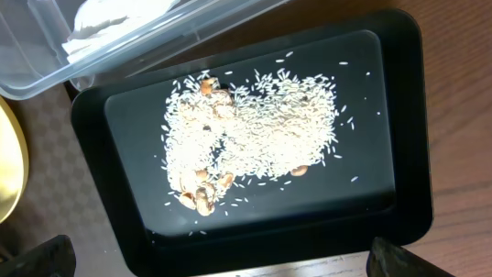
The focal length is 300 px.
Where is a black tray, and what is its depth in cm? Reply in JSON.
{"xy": [318, 219], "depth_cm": 29.1}
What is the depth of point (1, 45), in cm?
19.1
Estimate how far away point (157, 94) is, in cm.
27.0
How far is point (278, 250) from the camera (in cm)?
28.1
